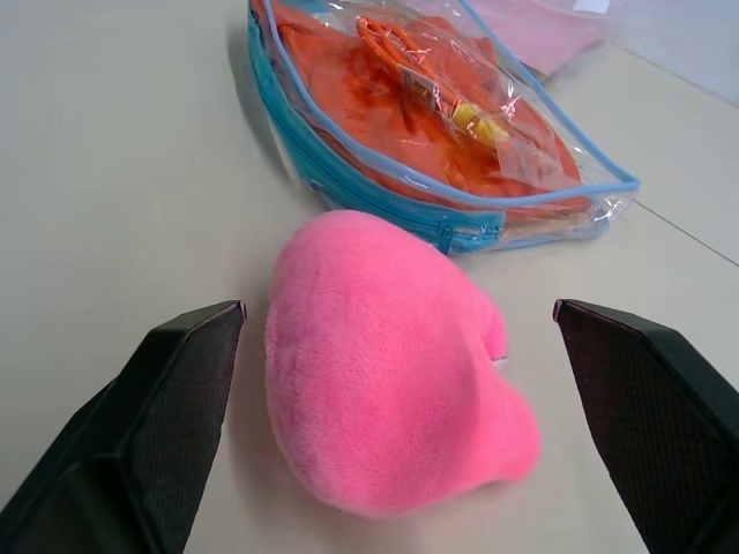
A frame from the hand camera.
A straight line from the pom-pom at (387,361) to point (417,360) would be 0.9 cm long.
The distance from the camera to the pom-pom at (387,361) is 11.2 cm.
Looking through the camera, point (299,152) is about 21.4 cm away.
